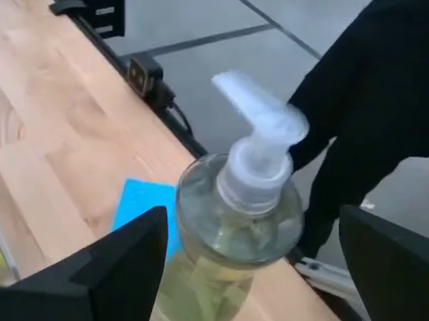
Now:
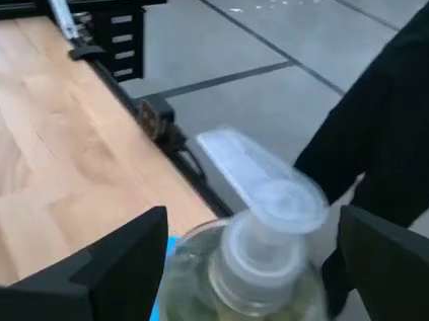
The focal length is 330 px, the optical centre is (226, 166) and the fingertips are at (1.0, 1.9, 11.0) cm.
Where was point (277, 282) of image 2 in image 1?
[270, 184]
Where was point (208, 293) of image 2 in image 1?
[218, 202]
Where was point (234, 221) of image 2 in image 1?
[237, 144]
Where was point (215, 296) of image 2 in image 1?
[221, 203]
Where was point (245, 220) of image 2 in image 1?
[247, 141]
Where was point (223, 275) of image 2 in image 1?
[230, 187]
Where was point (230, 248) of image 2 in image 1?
[236, 162]
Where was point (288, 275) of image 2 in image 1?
[278, 180]
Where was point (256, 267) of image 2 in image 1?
[255, 175]
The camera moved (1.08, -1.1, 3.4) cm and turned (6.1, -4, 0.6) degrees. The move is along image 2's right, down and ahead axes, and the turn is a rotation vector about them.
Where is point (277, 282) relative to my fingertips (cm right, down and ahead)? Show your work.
Same point in image 1: (270, 184)
Lens distortion: small
With the camera's turn undone = (270, 184) rotated by (-6.1, 4, -0.6) degrees = (295, 219)
Shift in y = 219 - 282 = -63 px
Pixels from centre = 219 - 166 = 53 px
Depth = (focal length * move down - pixels from centre * move ahead) / shift = (330 * (-1.1) - 53 * 3.4) / (-63) = (-363 - 180.2) / (-63) = -543.2 / (-63) = 8.6 cm
Right of the camera = (x - centre x) * depth / focal length = (277 - 226) * 8.6 / 330 = 1.3 cm
Down from the camera = (y - centre y) * depth / focal length = (282 - 166) * 8.6 / 330 = 3.0 cm
Offset = (right, down, depth) - fingertips = (1.3, 3.0, 8.6) - (1.0, 1.9, 11.0) = (0.3, 1.1, -2.4) cm
Is that point where the fingertips would close? maybe
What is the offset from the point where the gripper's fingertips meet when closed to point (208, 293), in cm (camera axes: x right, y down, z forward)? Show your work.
Same point in image 1: (218, 202)
Lens distortion: small
With the camera's turn undone = (218, 202) rotated by (-6.1, 4, -0.6) degrees = (242, 238)
Shift in y = 238 - 293 = -55 px
Pixels from centre = 238 - 166 = 72 px
Depth = (focal length * move down - pixels from centre * move ahead) / shift = (330 * (-1.1) - 72 * 3.4) / (-55) = (-363 - 244.8) / (-55) = -607.8 / (-55) = 11.1 cm
Right of the camera = (x - centre x) * depth / focal length = (208 - 226) * 11.1 / 330 = -0.6 cm
Down from the camera = (y - centre y) * depth / focal length = (293 - 166) * 11.1 / 330 = 4.3 cm
Offset = (right, down, depth) - fingertips = (-0.6, 4.3, 11.1) - (1.0, 1.9, 11.0) = (-1.6, 2.4, 0.1) cm
Is that point where the fingertips would close? no
